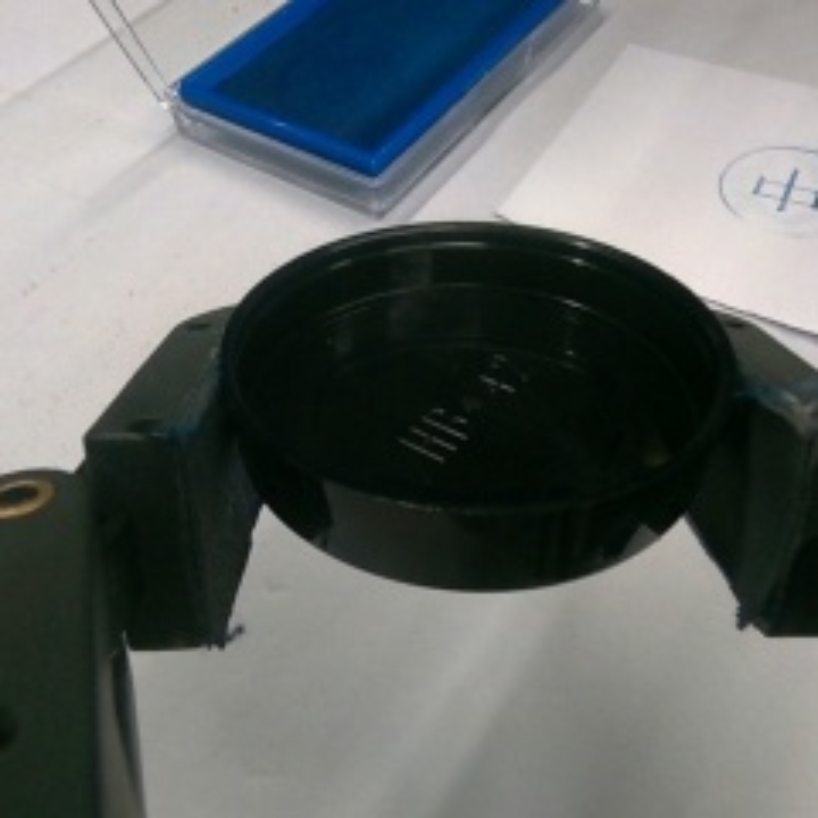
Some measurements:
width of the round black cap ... 0.060 m
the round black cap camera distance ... 0.109 m
